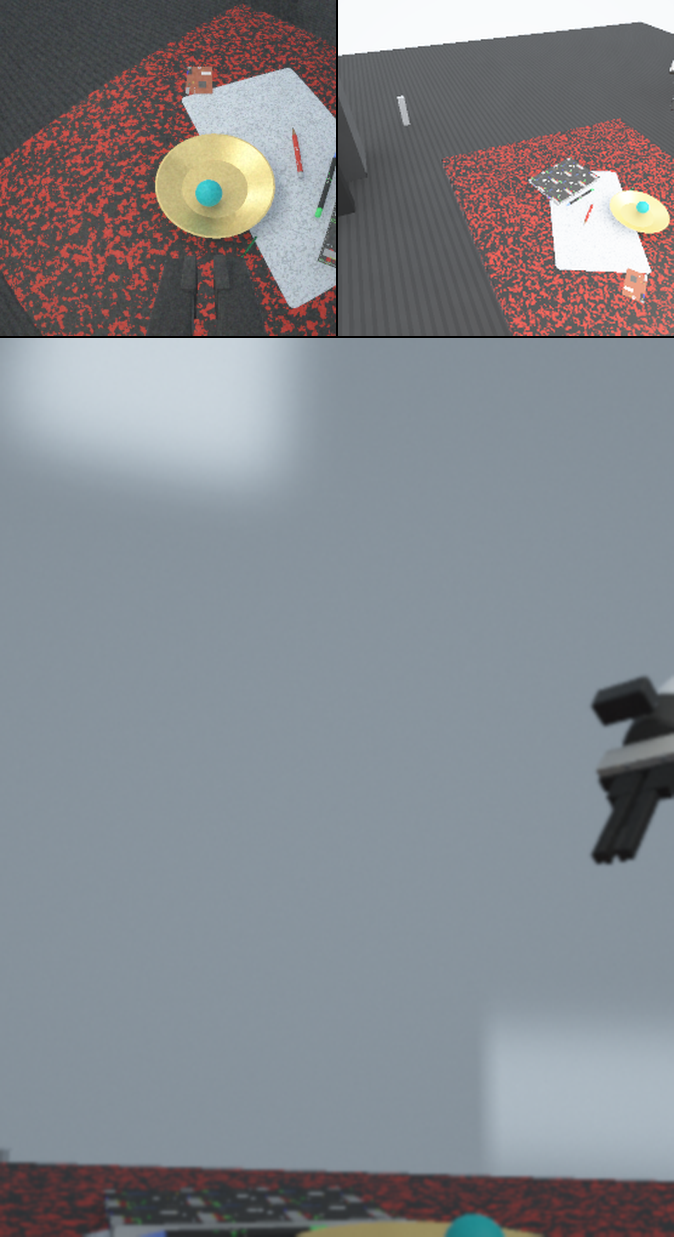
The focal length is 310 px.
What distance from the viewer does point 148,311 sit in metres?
0.384

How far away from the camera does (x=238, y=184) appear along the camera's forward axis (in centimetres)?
46.7

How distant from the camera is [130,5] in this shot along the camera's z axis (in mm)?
2544

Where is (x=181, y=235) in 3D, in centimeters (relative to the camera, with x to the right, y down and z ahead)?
(1.8, 9.9, 43.8)

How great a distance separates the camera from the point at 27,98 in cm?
197.3

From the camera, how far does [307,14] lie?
2.241 meters

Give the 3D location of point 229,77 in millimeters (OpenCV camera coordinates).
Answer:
(128, -190, 608)

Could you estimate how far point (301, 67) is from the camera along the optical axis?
60.7cm

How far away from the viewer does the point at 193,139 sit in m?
0.499

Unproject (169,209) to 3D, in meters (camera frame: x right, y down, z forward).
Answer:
(0.001, 0.060, 0.441)

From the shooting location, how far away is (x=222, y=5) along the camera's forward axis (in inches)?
94.12

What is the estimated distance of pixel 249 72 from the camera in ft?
2.005
